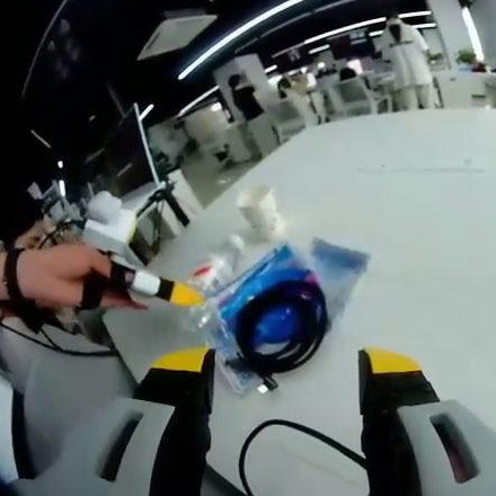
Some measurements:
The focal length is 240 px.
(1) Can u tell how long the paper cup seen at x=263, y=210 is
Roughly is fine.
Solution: 10 cm
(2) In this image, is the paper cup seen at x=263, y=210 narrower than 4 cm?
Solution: nope
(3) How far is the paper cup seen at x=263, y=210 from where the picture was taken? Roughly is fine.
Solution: 39 cm
